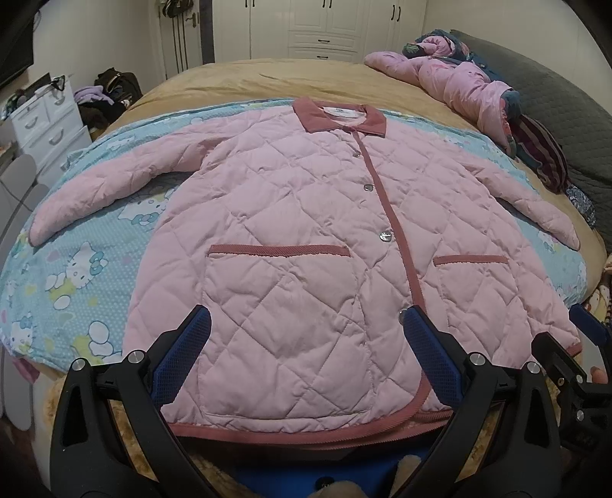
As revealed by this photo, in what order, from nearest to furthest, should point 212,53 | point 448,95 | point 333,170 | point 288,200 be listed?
point 288,200
point 333,170
point 448,95
point 212,53

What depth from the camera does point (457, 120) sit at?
0.757 m

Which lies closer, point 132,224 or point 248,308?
point 248,308

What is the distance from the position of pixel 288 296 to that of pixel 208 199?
0.173 meters

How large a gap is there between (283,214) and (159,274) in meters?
0.153

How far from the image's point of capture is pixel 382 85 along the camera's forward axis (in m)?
0.961

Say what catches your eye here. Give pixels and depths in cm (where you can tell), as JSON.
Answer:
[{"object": "tan bedspread", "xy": [249, 80], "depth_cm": 81.8}, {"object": "pink quilted jacket", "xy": [298, 238], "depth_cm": 24.9}, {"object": "cartoon-print blue sheet", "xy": [77, 276]}]

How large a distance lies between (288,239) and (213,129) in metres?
0.326

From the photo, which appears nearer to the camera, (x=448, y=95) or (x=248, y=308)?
(x=248, y=308)

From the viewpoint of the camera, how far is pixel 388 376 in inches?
6.94

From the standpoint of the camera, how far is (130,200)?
317mm

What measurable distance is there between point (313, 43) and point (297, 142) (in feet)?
8.169

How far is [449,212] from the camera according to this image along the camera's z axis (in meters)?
0.304

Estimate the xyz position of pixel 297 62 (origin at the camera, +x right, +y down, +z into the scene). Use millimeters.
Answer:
(-53, -1194, 1211)

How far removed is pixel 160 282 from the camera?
0.197 meters

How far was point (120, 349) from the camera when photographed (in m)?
0.176

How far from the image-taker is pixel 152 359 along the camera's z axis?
63mm

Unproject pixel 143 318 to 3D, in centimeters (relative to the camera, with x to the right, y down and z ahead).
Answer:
(-15.1, 6.9, 17.4)
